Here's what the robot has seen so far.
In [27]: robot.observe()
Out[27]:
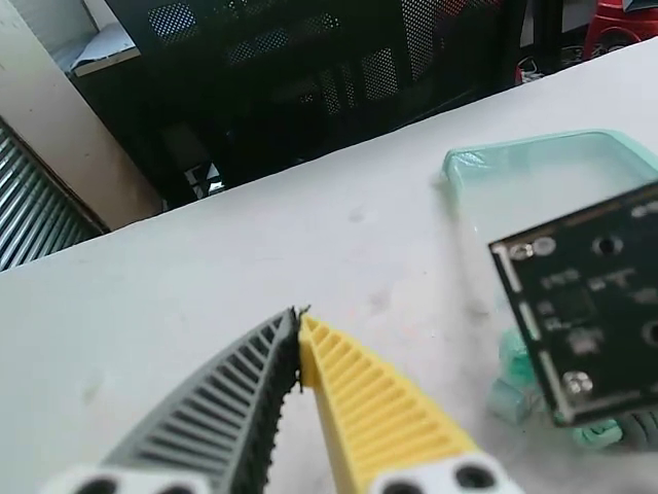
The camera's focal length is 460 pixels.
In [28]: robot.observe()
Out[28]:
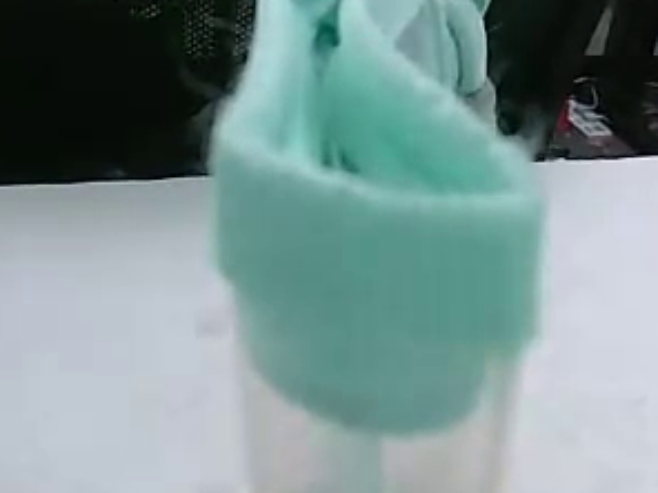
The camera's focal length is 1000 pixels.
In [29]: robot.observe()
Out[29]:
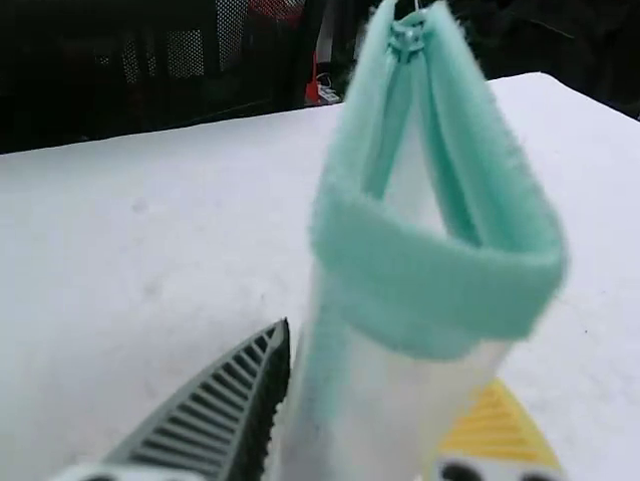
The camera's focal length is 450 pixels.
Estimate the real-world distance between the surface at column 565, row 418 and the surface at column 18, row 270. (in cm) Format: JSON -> {"estimate_cm": 36.4}
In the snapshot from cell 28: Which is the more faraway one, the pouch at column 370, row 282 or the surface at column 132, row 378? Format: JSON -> {"estimate": "surface at column 132, row 378"}
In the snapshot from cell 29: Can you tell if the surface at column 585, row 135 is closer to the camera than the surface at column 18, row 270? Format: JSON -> {"estimate": false}
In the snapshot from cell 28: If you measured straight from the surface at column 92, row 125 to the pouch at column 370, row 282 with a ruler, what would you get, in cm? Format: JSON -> {"estimate_cm": 58.2}
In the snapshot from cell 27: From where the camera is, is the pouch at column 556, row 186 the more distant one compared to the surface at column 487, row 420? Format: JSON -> {"estimate": true}
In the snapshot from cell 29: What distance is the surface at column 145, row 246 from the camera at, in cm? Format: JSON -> {"estimate_cm": 34.1}
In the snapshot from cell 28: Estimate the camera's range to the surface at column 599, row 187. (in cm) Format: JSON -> {"estimate_cm": 49.0}
